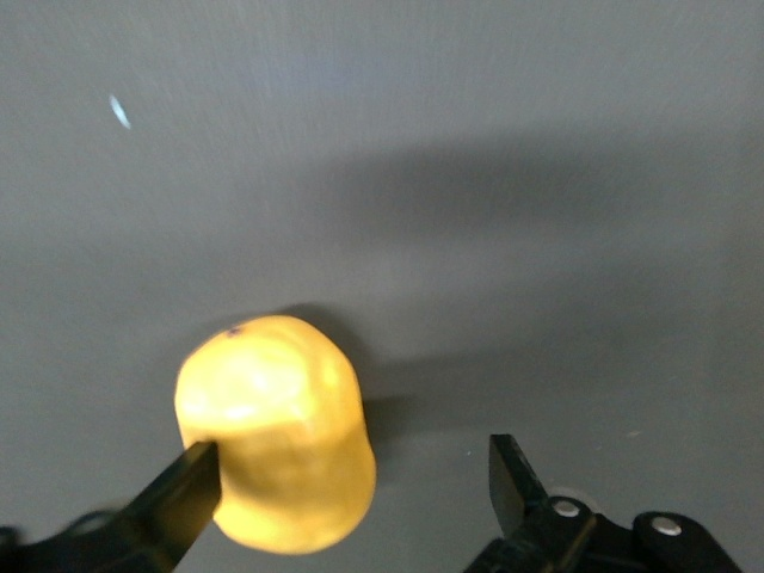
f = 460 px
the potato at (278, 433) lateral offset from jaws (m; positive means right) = -0.024
